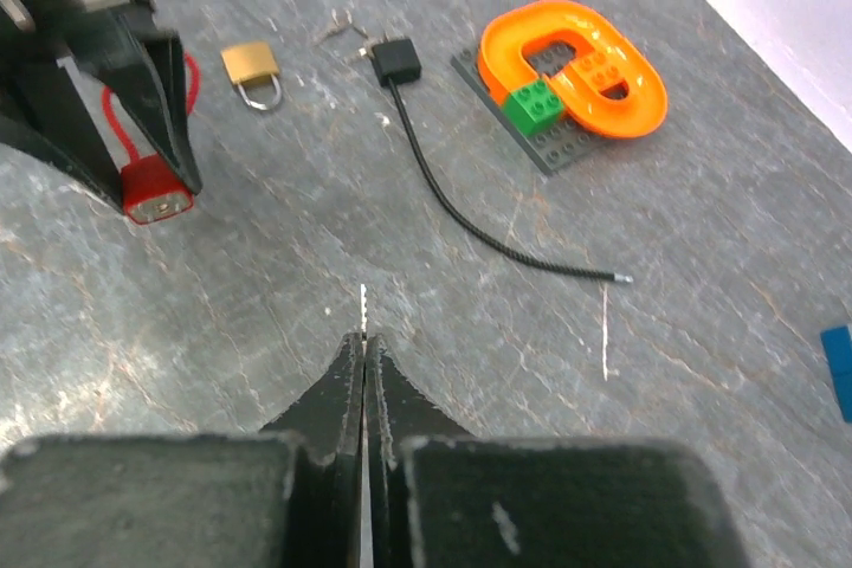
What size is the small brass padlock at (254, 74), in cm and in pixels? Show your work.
Physical size ≈ 5.4 cm
Endpoints: (243, 44), (268, 109)
Apparent size = √((268 − 243)² + (109 − 44)²) = 70 px
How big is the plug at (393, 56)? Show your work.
Physical size ≈ 3.6 cm
Endpoints: (387, 40), (404, 83)
Apparent size = √((404 − 387)² + (83 − 40)²) = 46 px
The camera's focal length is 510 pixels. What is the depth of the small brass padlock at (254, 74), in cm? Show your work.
Depth = focal length × physical size / apparent size = 510 × 5.4 / 70 = 39.3 cm
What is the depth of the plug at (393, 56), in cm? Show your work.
Depth = focal length × physical size / apparent size = 510 × 3.6 / 46 = 39.9 cm
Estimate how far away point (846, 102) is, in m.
0.46
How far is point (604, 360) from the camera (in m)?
0.34
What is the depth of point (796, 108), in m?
0.46
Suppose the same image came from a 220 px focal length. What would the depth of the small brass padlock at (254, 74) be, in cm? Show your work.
Depth = focal length × physical size / apparent size = 220 × 5.4 / 70 = 17.0 cm
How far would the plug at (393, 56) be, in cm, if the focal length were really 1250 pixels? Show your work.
Depth = focal length × physical size / apparent size = 1250 × 3.6 / 46 = 97.8 cm
